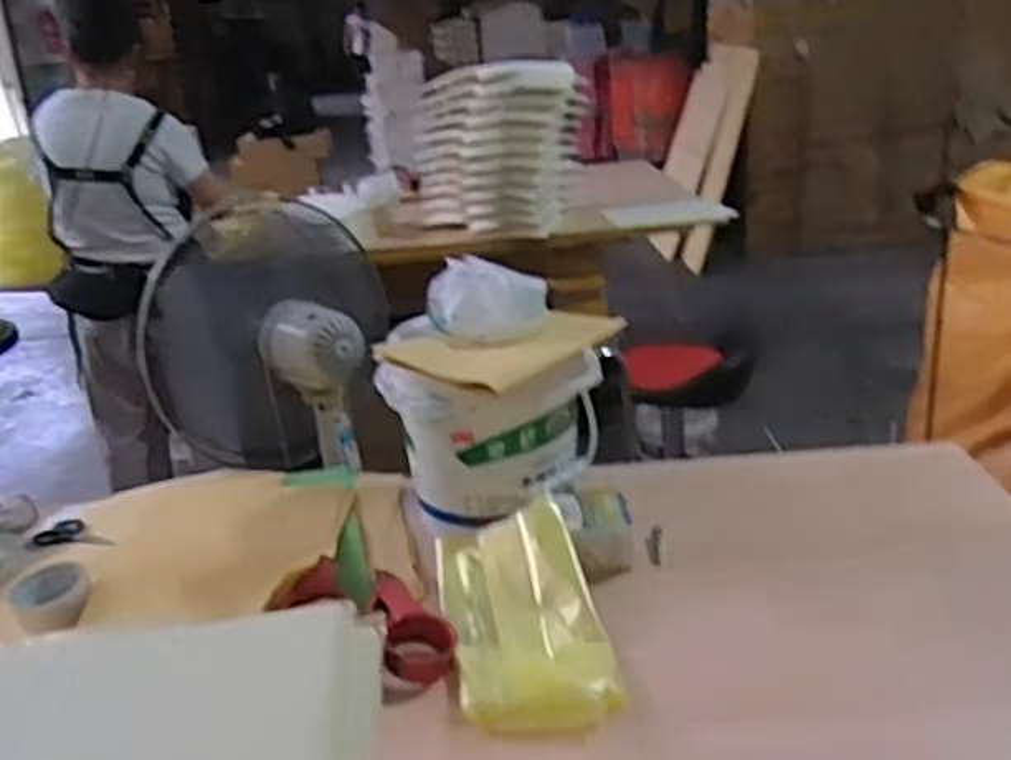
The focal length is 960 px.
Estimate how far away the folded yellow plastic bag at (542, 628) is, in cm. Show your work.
Endpoints: (483, 528), (560, 731)
Real size ≈ 24.2 cm
Size in pixels = √((560 - 483)² + (731 - 528)²) = 217 px
Depth = focal length · real size / size in pixels = 960 · 24.2 / 217 = 107.1 cm
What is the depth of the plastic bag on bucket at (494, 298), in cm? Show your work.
Endpoints: (426, 297), (547, 297)
Real size ≈ 15.8 cm
Size in pixels = 547 - 426 = 121 px
Depth = focal length · real size / size in pixels = 960 · 15.8 / 121 = 125.4 cm
